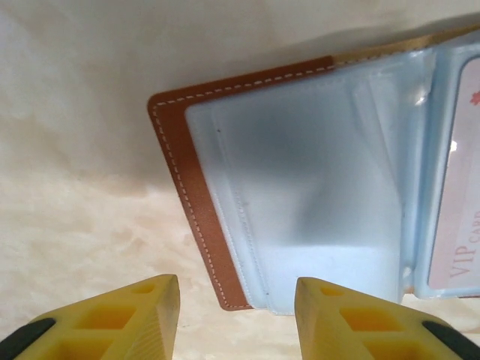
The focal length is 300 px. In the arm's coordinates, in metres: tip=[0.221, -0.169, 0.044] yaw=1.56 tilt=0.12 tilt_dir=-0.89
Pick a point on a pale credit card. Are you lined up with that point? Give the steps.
Pale credit card: pixel (459, 226)
Where the gripper would land: (243, 235)
Offset right in the image ≈ 0.073 m
Offset up in the image ≈ 0.016 m
Image right, in the arm's axes = (cos(yaw), sin(yaw)) = (cos(1.56), sin(1.56)) = (0.011, 1.000)
Image up, in the arm's axes = (-sin(yaw), cos(yaw)) = (-1.000, 0.011)
Move = offset right · image right + offset up · image up = 0.073 · (0.011, 1.000) + 0.016 · (-1.000, 0.011) = (-0.015, 0.073) m
New position = tip + move = (0.221, -0.169) + (-0.015, 0.073) = (0.206, -0.096) m
Distance to move = √((-0.015)² + 0.073²) = 0.075 m
Lined up (within 0.02 m)? 0.075 ≥ 0.02, so no
